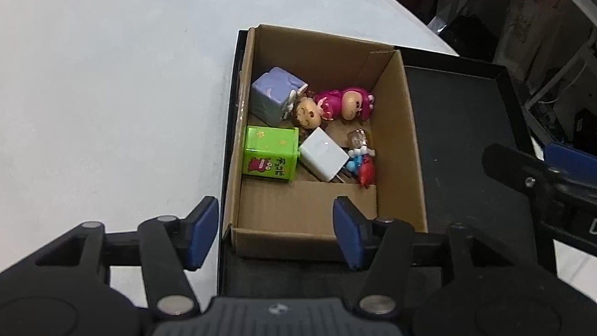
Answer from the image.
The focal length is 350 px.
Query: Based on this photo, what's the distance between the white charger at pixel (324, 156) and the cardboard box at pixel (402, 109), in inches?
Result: Roughly 3.5 inches in a straight line.
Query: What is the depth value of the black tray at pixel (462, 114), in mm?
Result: Roughly 423 millimeters from the viewpoint.
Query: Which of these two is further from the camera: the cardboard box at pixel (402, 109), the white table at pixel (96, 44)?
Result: The white table is the farther one.
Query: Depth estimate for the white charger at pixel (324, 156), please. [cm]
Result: 33.7 centimeters, roughly.
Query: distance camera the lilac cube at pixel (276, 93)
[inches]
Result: About 13.3 inches from the camera.
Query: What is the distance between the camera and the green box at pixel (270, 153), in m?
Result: Somewhere near 0.304 meters.
